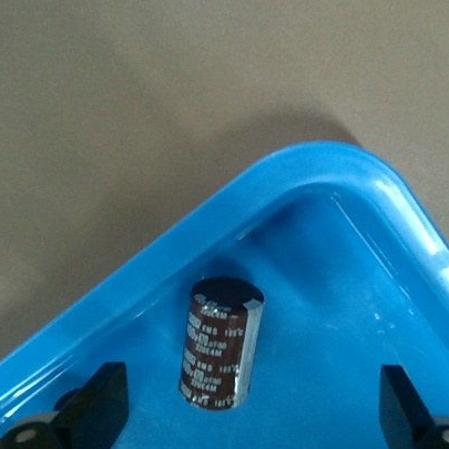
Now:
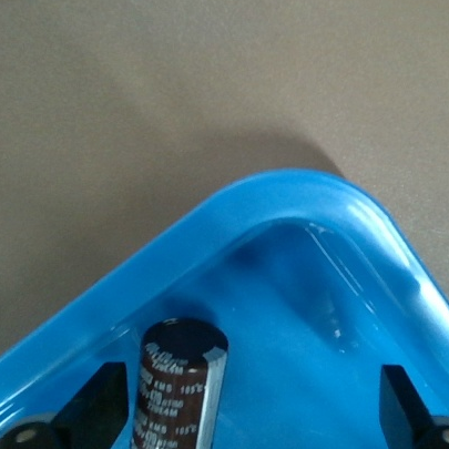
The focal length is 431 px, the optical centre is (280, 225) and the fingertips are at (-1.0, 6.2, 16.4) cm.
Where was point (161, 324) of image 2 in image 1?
[205, 280]
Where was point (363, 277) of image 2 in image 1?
[382, 239]
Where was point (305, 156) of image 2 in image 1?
[331, 132]
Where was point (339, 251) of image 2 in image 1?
[361, 216]
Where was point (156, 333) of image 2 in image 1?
[203, 286]
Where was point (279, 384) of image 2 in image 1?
[308, 338]
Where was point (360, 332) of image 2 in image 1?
[380, 291]
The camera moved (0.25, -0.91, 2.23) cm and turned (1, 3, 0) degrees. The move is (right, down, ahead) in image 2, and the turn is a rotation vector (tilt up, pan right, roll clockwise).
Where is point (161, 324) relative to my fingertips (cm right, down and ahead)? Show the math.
In image 1: (205, 280)
Lens distortion: small
With the camera's turn undone = (205, 280) rotated by (-1, -3, 0) degrees = (181, 288)
Disparity in y = 288 - 324 = -36 px
Pixels from centre = 288 - 225 = 63 px
Depth = (focal length × move down - pixels from centre × move ahead) / disparity = (431 × (-0.91) - 63 × 2.23) / (-36) = (-392.21 - 140.49) / (-36) = -532.7 / (-36) = 14.8 cm
Right of the camera = (x - centre x) × depth / focal length = (161 - 280) × 14.8 / 431 = -4.1 cm
Down from the camera = (y - centre y) × depth / focal length = (324 - 225) × 14.8 / 431 = 3.4 cm
From the fingertips = (right, down, depth) - fingertips = (-4.1, 3.4, 14.8) - (-1.0, 6.2, 16.4) = (-3.1, -2.8, -1.6) cm
Between the fingers? no
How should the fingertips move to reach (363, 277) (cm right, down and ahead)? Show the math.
In image 1: (382, 239)
Lens distortion: small
With the camera's turn undone = (382, 239) rotated by (-1, -3, 0) degrees = (359, 246)
Disparity in y = 246 - 277 = -31 px
Pixels from centre = 246 - 225 = 21 px
Depth = (focal length × move down - pixels from centre × move ahead) / disparity = (431 × (-0.91) - 21 × 2.23) / (-31) = (-392.21 - 46.83) / (-31) = -439.04 / (-31) = 14.2 cm
Right of the camera = (x - centre x) × depth / focal length = (363 - 280) × 14.2 / 431 = 2.7 cm
Down from the camera = (y - centre y) × depth / focal length = (277 - 225) × 14.2 / 431 = 1.7 cm
From the fingertips = (right, down, depth) - fingertips = (2.7, 1.7, 14.2) - (-1.0, 6.2, 16.4) = (3.7, -4.5, -2.2) cm
Between the fingers? no
